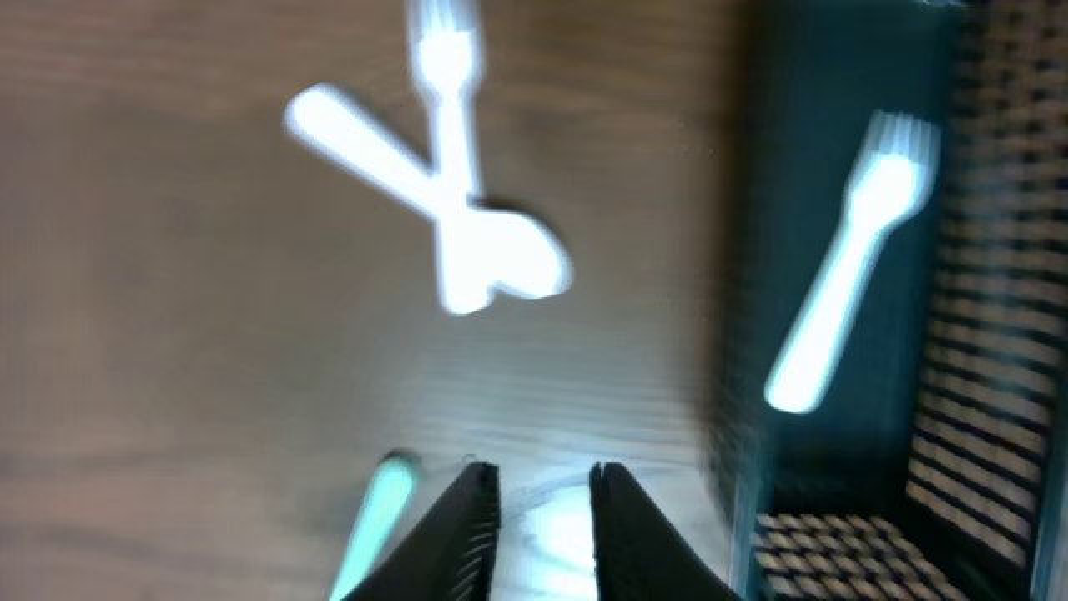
If someone blew on the white plastic fork at (x=891, y=177) from the side facing away from the middle of the photo, which way would it drift in the image, right or left?

Left

Which way should the long white handle at (x=803, y=373) slide to get farther from the centre of the photo, right or left?

Right

For the quickest grab of the long white handle at (x=803, y=373), should the gripper parked at the left or right edge of the picture be used?

Right

